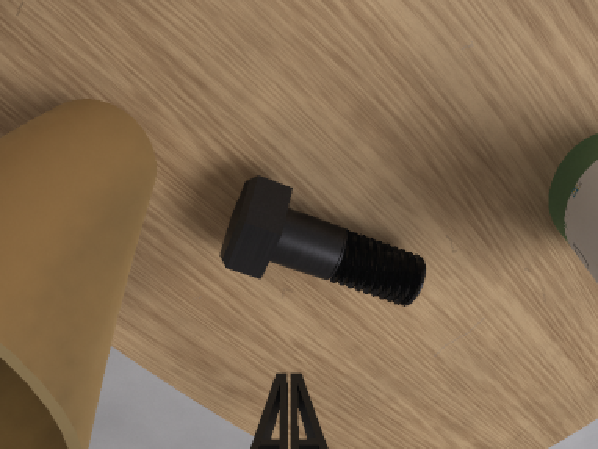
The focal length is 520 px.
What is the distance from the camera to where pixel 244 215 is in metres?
0.156

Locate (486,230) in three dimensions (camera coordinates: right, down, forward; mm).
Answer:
(73, 2, 193)

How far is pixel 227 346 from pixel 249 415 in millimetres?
49

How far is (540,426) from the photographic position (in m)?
0.259

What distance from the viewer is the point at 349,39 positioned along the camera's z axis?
15.7cm

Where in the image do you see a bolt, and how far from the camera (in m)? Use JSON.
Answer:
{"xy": [313, 246], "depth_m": 0.168}

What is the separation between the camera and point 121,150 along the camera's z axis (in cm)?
14.6

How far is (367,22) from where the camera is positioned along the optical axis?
0.506 ft

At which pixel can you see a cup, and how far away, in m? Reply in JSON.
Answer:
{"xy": [7, 280], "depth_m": 0.077}

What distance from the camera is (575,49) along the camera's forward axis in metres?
0.156

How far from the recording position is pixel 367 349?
22.4 centimetres

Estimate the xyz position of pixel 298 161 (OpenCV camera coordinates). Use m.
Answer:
(0.000, -0.022, 0.179)

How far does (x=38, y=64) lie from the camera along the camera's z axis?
0.157 metres

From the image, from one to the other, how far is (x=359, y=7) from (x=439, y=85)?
0.122ft
